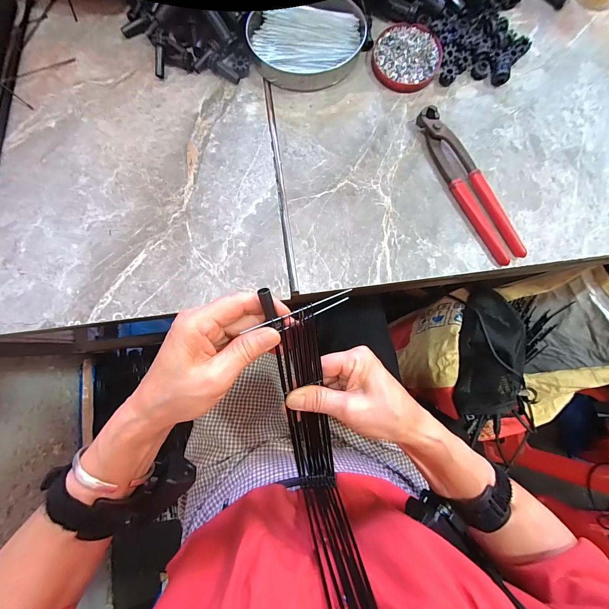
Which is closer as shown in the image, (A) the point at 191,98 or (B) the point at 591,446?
(A) the point at 191,98

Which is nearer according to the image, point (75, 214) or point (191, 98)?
point (75, 214)

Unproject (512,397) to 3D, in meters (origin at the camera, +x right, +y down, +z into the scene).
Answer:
(0.339, 0.154, 0.493)

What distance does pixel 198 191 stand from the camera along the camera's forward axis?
0.35 m

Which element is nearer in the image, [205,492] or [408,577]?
[408,577]

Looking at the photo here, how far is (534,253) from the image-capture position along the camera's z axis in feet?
1.16

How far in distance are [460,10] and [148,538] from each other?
4.944 feet

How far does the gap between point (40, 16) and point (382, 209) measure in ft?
1.56

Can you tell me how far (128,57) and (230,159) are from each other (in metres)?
0.18

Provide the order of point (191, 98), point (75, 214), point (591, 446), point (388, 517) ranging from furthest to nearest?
point (591, 446), point (191, 98), point (75, 214), point (388, 517)

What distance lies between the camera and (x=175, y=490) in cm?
27.0

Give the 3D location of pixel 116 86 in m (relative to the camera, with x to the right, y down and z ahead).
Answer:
(-0.226, -0.259, 0.361)

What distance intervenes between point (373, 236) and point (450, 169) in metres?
0.12

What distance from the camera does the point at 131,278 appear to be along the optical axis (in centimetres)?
32.6

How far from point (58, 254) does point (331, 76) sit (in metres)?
0.38

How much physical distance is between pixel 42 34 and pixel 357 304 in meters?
0.53

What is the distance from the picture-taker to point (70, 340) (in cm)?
87.3

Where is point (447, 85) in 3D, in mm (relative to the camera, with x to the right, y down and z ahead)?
(174, -267, 386)

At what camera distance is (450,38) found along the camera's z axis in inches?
15.06

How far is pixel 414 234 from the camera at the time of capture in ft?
1.16

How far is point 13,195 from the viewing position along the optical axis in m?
0.33

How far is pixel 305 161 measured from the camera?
0.36m

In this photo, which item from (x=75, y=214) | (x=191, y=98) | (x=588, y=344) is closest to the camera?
(x=75, y=214)
